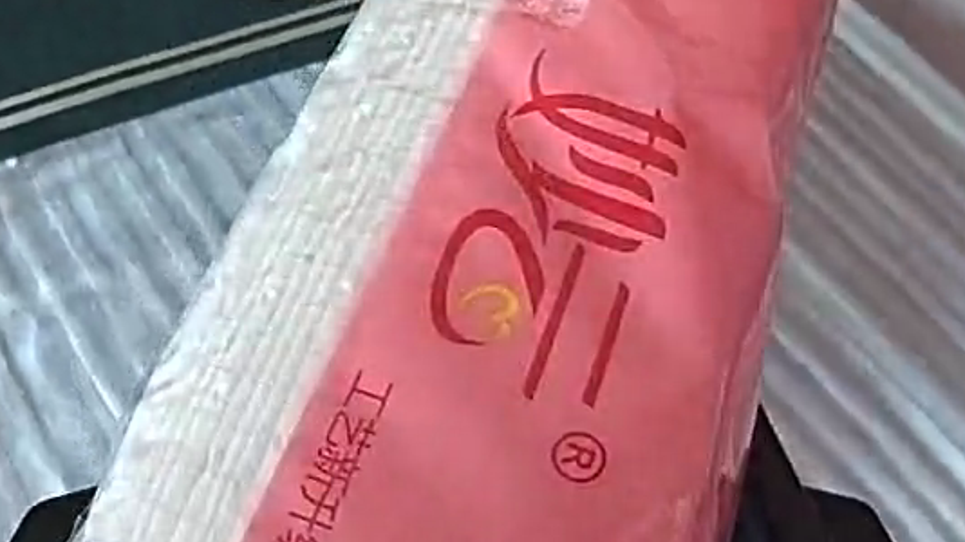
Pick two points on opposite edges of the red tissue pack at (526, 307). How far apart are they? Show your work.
True span: about 4.6 cm
Edge pixels: (246, 201), (758, 395)
Span in pixels = sqrt((758 - 246)^2 + (395 - 201)^2) = 548 px
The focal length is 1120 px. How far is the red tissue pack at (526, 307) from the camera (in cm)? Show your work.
Distance = focal length * true span / span in pixels = 1120 * 4.6 / 548 = 9.4 cm
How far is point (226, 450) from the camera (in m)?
0.076
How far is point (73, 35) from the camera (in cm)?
21.2
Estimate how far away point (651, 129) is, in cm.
10.0
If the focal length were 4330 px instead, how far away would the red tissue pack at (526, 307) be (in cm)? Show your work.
Distance = focal length * true span / span in pixels = 4330 * 4.6 / 548 = 36.3 cm
